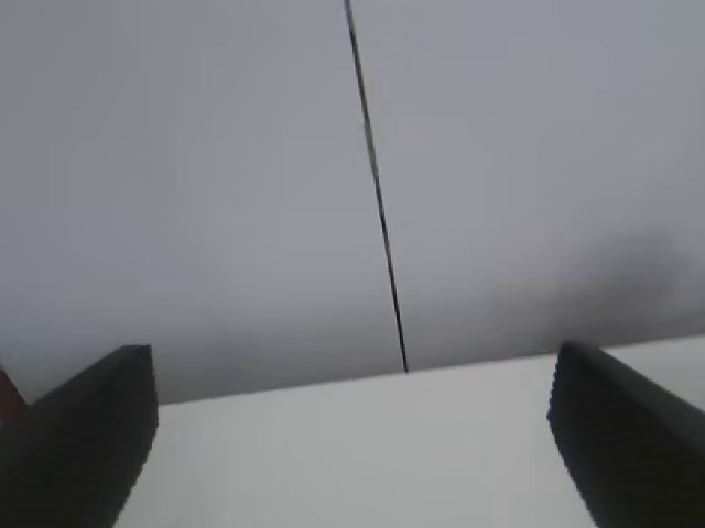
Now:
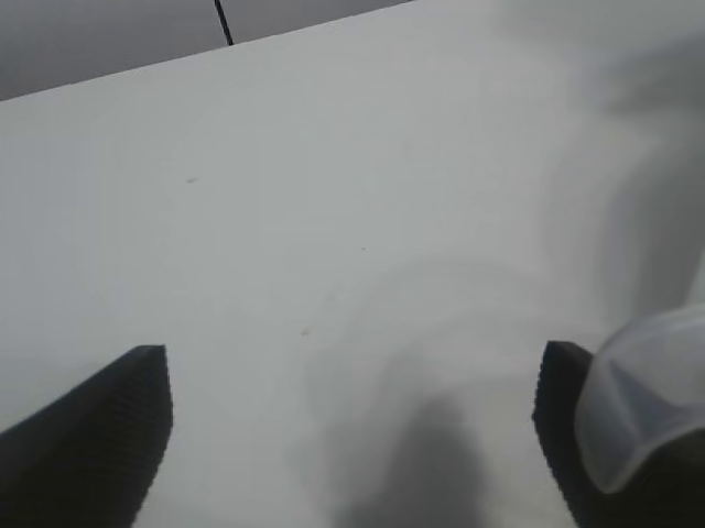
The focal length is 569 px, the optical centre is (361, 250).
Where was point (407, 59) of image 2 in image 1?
[532, 421]
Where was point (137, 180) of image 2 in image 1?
[342, 499]
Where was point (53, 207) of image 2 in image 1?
[288, 511]
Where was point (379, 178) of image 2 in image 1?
out of view
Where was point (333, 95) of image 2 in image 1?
[478, 445]
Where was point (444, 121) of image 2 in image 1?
[560, 496]
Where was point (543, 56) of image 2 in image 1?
hidden
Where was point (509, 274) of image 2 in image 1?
out of view
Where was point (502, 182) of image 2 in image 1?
out of view
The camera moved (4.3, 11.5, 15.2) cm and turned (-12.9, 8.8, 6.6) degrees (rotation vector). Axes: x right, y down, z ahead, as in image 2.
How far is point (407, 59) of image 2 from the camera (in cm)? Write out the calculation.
Match in image 1: (532, 421)
Lens distortion: small
Corrected for the turn = (532, 421) rotated by (12.9, -8.8, -6.6) degrees = (446, 270)
Parallax in y = 270 - 59 = 211 px
Pixels from centre = 270 - 250 = 20 px
Depth = (focal length * move down - pixels from centre * move ahead) / parallax = (569 * 11.5 - 20 * 15.2) / 211 = (6543.5 - 304) / 211 = 6239.5 / 211 = 29.6 cm
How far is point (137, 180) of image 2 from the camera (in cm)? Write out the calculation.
Match in image 1: (342, 499)
Lens distortion: small
Corrected for the turn = (342, 499) rotated by (12.9, -8.8, -6.6) degrees = (278, 365)
Parallax in y = 365 - 180 = 185 px
Pixels from centre = 365 - 250 = 115 px
Depth = (focal length * move down - pixels from centre * move ahead) / parallax = (569 * 11.5 - 115 * 15.2) / 185 = (6543.5 - 1748) / 185 = 4795.5 / 185 = 25.9 cm
